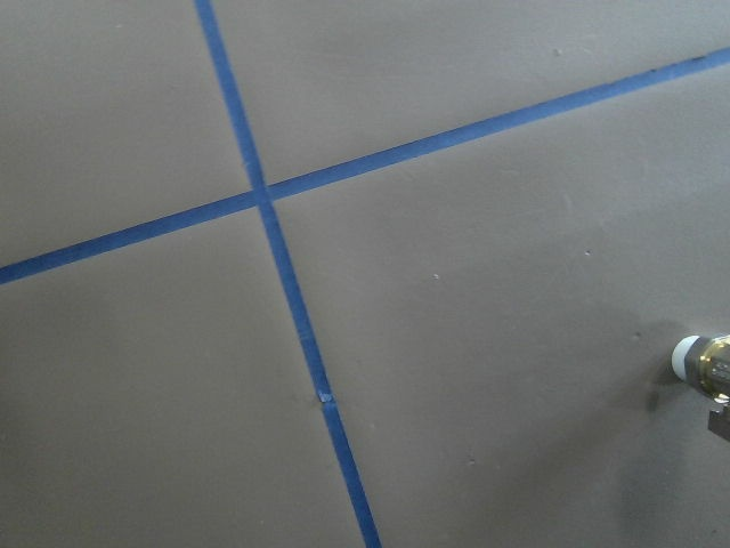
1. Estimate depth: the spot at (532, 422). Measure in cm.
Looks like 34.7 cm.
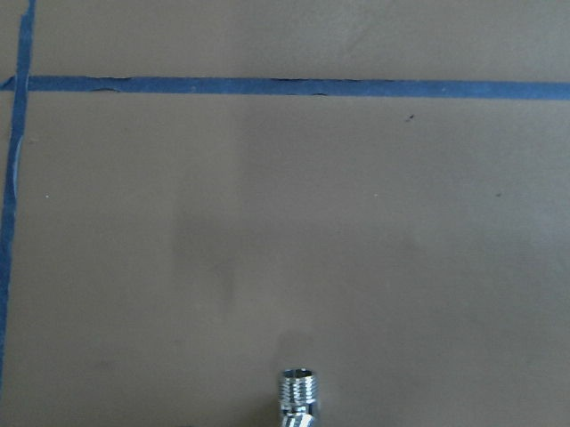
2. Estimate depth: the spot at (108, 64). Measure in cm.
Looks like 25.5 cm.
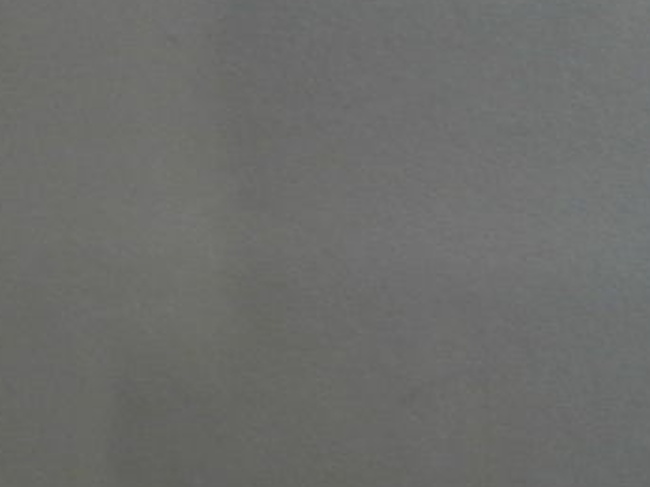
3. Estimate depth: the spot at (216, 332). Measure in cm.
Looks like 21.5 cm.
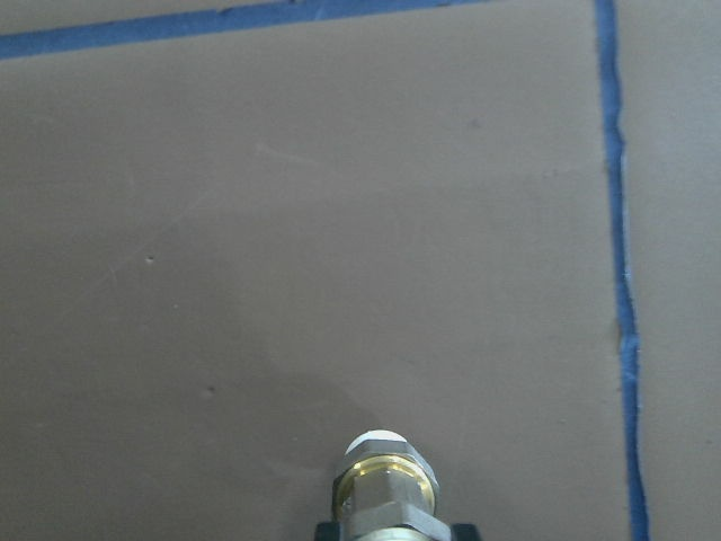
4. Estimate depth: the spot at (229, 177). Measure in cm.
Looks like 23.1 cm.
